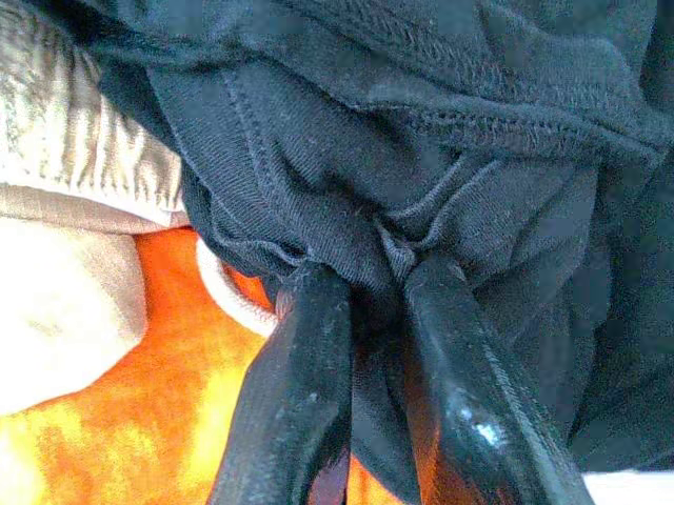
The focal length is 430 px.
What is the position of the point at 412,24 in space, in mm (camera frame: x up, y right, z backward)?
(40, 14, -76)

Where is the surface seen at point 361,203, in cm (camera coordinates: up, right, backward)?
(0.8, 0.5, -8.1)

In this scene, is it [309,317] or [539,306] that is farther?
[539,306]

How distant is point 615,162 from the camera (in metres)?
0.092

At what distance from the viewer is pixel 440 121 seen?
0.256ft

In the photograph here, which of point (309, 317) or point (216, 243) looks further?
point (216, 243)

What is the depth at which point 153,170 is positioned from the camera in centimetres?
11.4

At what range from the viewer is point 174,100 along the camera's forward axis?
0.281 feet

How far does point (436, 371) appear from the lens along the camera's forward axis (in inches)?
2.17

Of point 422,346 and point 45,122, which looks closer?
point 422,346

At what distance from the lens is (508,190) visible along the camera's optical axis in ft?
0.283

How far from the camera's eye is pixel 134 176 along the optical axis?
0.362 ft

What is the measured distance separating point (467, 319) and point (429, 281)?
0.011 metres

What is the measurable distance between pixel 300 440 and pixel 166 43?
0.237ft

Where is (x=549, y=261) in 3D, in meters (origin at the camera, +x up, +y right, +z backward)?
(-0.004, 0.052, -0.103)

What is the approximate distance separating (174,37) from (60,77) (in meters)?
0.039

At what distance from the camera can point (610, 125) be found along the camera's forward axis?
8.8cm

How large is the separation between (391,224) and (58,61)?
3.27 inches

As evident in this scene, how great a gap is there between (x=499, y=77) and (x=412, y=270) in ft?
0.135

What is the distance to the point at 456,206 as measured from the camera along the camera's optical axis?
0.267ft

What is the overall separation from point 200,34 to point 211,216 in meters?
0.040
